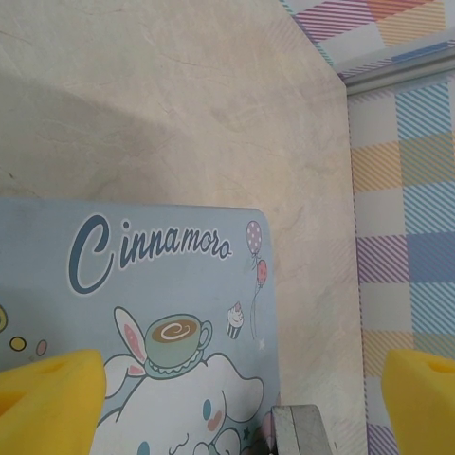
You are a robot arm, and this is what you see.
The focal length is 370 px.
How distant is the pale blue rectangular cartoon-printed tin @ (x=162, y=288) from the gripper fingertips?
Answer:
2 in
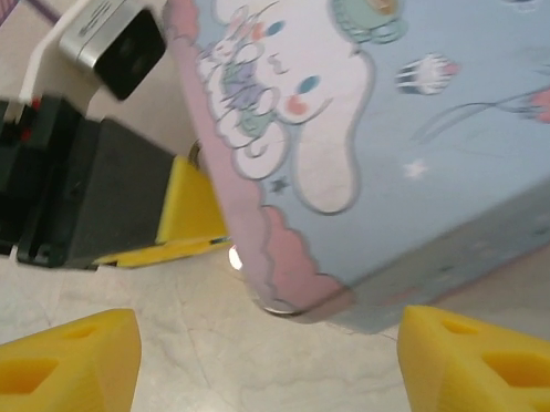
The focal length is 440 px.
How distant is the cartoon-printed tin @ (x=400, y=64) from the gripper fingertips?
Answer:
3 in
